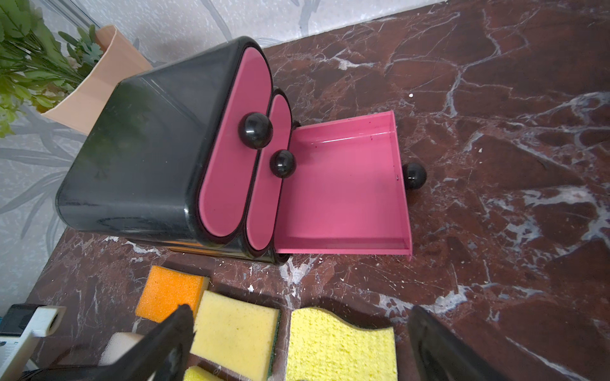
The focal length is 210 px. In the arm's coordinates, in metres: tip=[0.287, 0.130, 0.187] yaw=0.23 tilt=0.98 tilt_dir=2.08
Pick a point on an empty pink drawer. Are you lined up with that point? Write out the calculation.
Empty pink drawer: pixel (343, 184)
Spot straight below the gripper: (359, 309)
Gap right in the picture ≈ -0.003 m
Gap up in the picture ≈ 0.145 m
Picture right, in the arm's axes = (cos(yaw), sin(yaw)) = (cos(0.23), sin(0.23)) = (0.974, 0.228)
Picture up, in the arm's axes = (-sin(yaw), cos(yaw)) = (-0.228, 0.974)
Move = gap right * picture right + gap up * picture up = -0.003 * (0.974, 0.228) + 0.145 * (-0.228, 0.974) = (-0.036, 0.141) m
Goal = tip + move = (0.287, 0.130) + (-0.036, 0.141) = (0.251, 0.271) m
Length of the move = sqrt((-0.036)^2 + 0.141^2) = 0.146 m
Lined up (within 0.02 m)? 0.146 >= 0.02, so no
